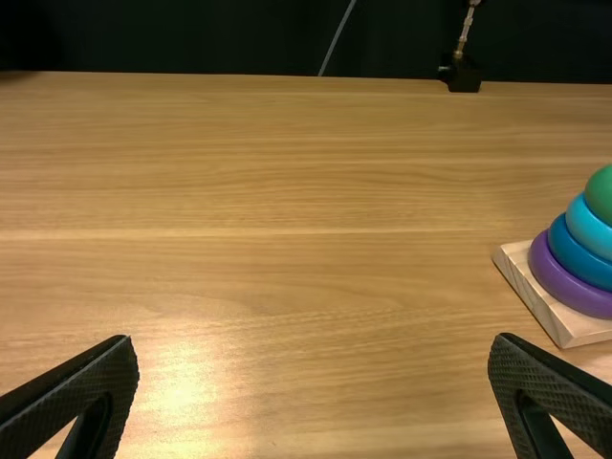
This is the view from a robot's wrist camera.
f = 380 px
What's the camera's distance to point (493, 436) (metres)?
About 0.199 metres from the camera.
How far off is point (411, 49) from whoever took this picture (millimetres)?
Somewhere near 568 millimetres.
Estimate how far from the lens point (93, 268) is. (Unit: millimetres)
Roughly 274 millimetres from the viewpoint.
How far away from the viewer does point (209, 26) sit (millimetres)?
I'd say 525 millimetres.
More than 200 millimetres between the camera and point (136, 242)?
Yes.
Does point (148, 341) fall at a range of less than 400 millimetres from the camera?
Yes.
